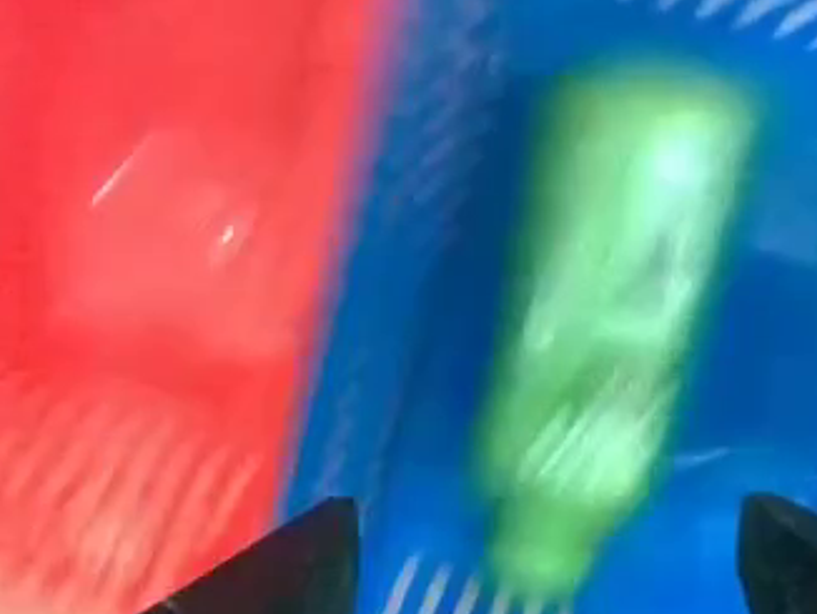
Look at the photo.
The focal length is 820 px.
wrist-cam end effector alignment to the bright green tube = Right 1.0cm; up 1.7cm.
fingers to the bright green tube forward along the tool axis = 4.3cm.
